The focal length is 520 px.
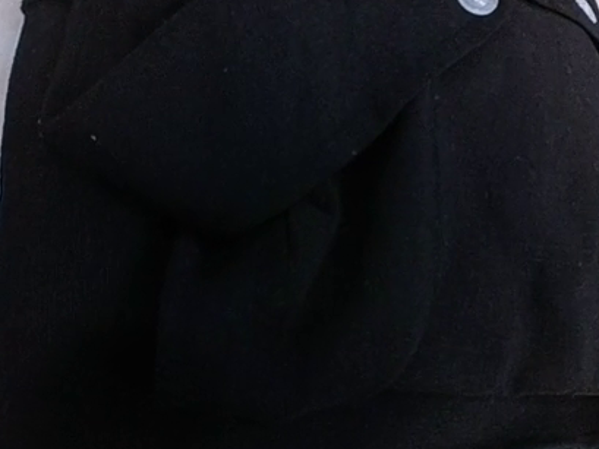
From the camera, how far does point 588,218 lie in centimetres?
13.0

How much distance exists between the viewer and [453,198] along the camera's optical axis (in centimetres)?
11.6

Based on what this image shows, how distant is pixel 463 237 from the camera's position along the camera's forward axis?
0.116 metres

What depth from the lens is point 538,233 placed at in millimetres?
123

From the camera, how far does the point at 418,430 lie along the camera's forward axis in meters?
0.124

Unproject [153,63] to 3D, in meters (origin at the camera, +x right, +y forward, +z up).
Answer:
(-0.028, 0.092, 0.030)

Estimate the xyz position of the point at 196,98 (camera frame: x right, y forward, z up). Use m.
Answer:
(-0.019, 0.094, 0.024)

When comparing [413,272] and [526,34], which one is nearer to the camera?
[413,272]

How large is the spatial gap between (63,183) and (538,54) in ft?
0.429

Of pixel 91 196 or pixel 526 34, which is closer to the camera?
pixel 91 196

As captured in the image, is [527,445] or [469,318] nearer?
[469,318]

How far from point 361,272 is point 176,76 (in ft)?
0.176

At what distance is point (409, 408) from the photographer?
12.2 cm

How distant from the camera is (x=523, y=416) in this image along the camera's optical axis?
0.450ft

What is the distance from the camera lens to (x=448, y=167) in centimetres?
11.7

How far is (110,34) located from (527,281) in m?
0.112

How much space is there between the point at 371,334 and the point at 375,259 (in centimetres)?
1.5

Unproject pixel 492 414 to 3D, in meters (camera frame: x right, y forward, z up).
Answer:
(0.054, 0.132, -0.054)

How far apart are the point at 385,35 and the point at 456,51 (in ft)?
0.066

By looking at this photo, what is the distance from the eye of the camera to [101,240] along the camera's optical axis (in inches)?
4.02
